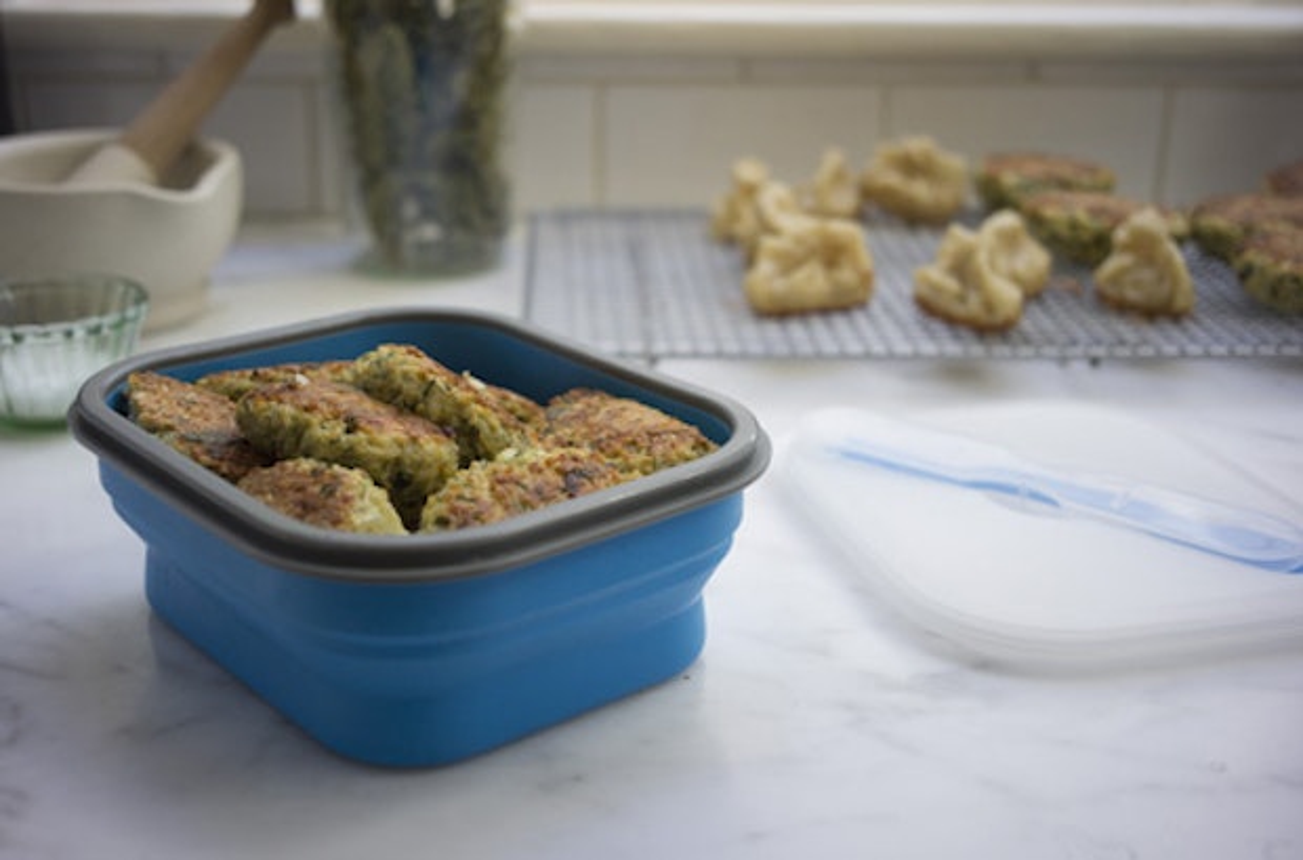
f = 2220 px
Say the depth of the collapsible silicone container at 429,594. Use centimetres.

It's about 63.5 centimeters away.

Hey, how wide's the collapsible silicone container at 429,594 in centimetres?

I'd estimate 17.0 centimeters.

